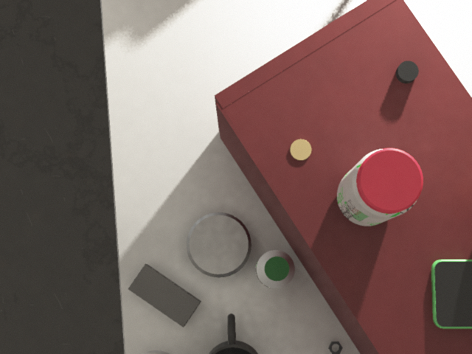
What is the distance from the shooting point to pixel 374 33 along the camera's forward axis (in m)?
0.884

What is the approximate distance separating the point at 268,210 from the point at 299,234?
17.9 cm

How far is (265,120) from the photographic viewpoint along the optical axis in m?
0.871

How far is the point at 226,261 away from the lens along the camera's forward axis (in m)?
1.023

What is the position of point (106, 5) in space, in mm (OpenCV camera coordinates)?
(-182, -241, 1106)

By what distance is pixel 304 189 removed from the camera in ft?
2.823

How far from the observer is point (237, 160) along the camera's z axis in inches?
40.69

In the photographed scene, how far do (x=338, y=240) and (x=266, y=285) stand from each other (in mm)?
163

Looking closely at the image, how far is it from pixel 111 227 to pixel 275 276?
855 millimetres

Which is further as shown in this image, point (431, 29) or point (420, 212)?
point (431, 29)

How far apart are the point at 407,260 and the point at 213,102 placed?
0.375 m

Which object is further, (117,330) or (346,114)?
(117,330)

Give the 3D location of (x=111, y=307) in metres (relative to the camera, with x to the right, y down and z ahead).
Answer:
(-0.272, 0.285, 1.723)

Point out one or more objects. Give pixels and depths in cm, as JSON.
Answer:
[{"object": "jar", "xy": [380, 187], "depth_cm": 71.7}, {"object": "mug", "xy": [232, 341], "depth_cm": 97.6}]

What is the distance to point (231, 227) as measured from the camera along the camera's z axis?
1029 millimetres

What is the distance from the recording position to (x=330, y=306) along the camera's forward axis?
3.387ft

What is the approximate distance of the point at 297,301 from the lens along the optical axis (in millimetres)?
1051

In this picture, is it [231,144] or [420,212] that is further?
[231,144]
